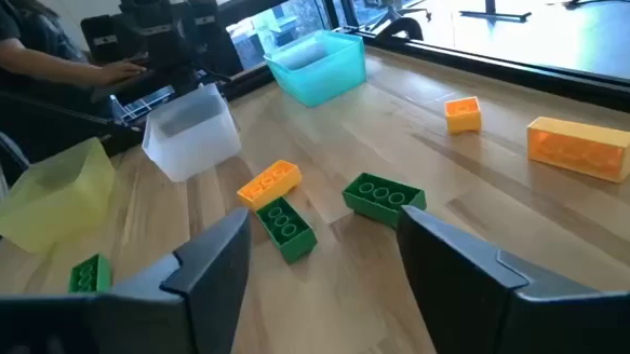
### Is the orange-yellow block at pixel (589, 149)'s pixel column index in the image higher than the orange-red block at pixel (463, 110)'s?
yes

### To reach the orange-red block at pixel (463, 110) from the image centre, should the gripper move away from or towards the image's left edge?
away from

### With y measured downward from the top of the image, whose center has the lower y number, the green block at pixel (376, 195) or the orange-red block at pixel (463, 110)?
the orange-red block

### Tap the green block at pixel (376, 195) on its side nearest the orange-yellow block at pixel (589, 149). Does it scoot right or left as the camera sees it?
left

